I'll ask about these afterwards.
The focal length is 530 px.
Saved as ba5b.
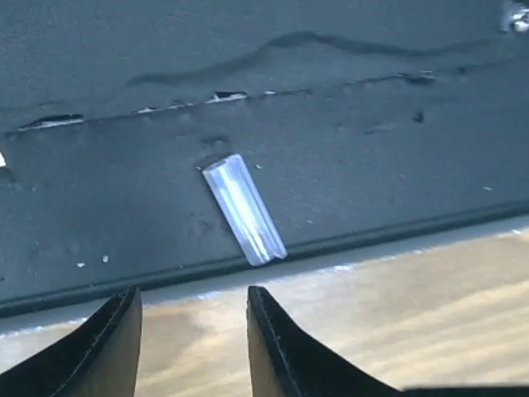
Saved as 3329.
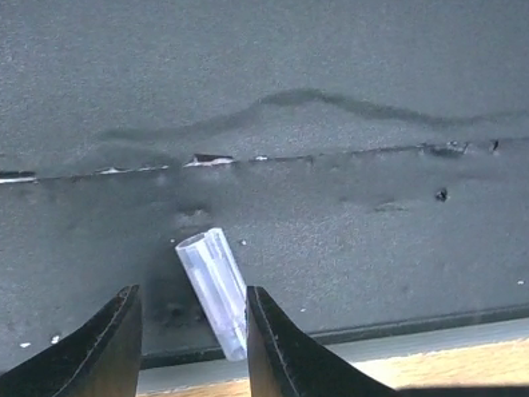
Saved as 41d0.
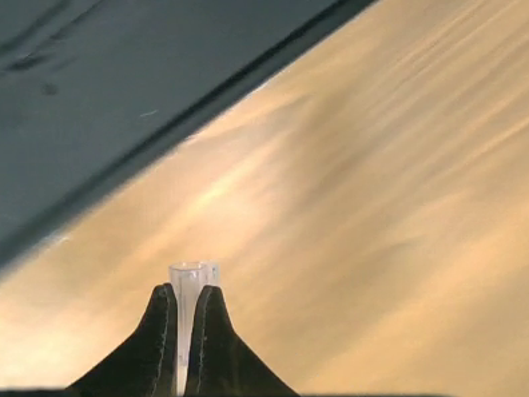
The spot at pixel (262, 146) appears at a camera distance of 250 millimetres.
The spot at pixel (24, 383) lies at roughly 231 millimetres from the camera.
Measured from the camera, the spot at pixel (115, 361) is 89 millimetres away.
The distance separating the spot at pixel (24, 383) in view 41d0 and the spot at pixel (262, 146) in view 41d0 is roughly 158 millimetres.
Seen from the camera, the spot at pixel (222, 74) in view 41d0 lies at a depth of 241 millimetres.
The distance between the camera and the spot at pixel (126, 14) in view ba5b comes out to 174 millimetres.
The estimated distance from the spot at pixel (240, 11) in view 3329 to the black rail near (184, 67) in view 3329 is 22 millimetres.
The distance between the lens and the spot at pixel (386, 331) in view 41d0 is 276 millimetres.
